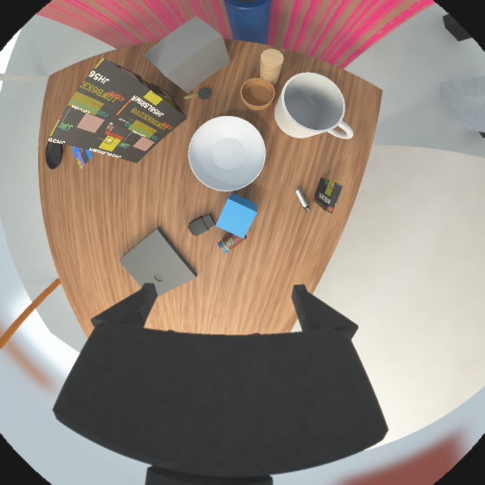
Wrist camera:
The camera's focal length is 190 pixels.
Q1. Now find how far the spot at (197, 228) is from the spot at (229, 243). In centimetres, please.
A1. 6.8

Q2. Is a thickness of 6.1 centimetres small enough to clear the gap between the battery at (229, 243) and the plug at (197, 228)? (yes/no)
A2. No

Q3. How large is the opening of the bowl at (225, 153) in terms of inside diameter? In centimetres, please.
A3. 11.8

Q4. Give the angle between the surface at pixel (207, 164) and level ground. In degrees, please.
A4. 31

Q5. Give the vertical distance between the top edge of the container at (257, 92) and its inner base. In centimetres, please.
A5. 2.8

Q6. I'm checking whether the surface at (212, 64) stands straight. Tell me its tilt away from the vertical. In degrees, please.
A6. 0

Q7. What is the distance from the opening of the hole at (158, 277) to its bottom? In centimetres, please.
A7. 0.3

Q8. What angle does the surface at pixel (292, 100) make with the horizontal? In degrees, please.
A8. 0

